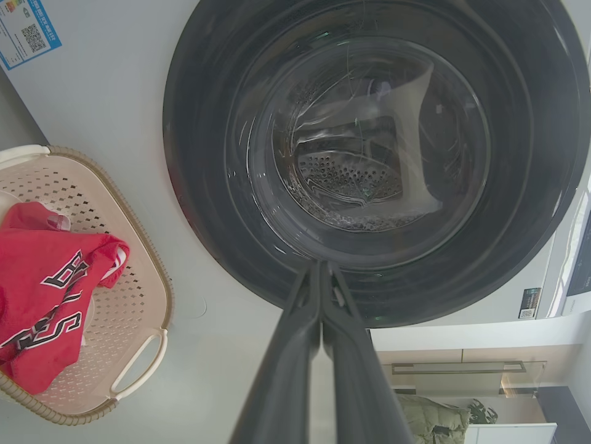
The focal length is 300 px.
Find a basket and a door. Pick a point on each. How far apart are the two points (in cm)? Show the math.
Basket: at (148, 290), depth ≈ 41.7 cm
Door: at (203, 185), depth ≈ 34.6 cm
Gap in the image plane ≈ 17.0 cm
Depth gap = 41.7 - 34.6 = 7.1 cm
Straight-line distance = sqrt(gap in the image plane^2 + depth gap^2) = sqrt(17.0^2 + 7.1^2) = 18.4 cm
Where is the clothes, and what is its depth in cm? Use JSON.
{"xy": [13, 277], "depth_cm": 30.0}
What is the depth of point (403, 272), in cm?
40.1
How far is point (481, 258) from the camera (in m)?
0.348
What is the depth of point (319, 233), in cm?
43.7
